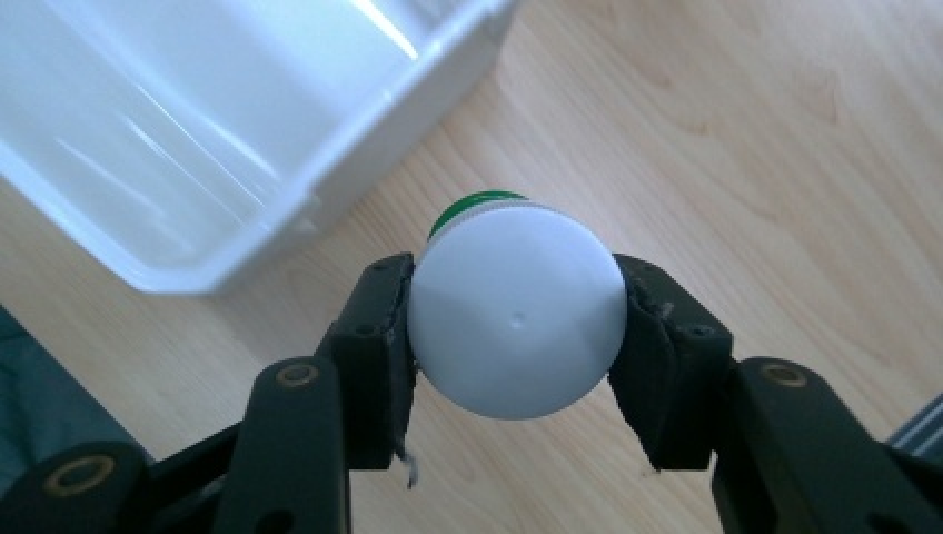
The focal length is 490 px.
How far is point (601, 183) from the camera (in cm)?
26.6
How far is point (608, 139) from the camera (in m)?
0.265
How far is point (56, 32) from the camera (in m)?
0.243
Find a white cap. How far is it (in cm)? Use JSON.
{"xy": [519, 297], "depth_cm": 8.6}
